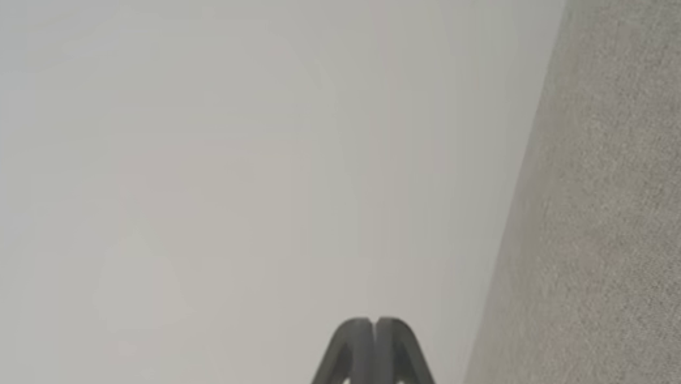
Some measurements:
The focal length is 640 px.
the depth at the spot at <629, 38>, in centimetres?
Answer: 26.6 centimetres
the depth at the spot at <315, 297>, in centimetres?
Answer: 65.5 centimetres
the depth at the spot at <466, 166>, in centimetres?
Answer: 61.4 centimetres
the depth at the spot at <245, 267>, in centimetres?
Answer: 61.9 centimetres
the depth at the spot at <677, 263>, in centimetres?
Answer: 21.2 centimetres
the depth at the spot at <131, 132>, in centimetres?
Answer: 57.1 centimetres
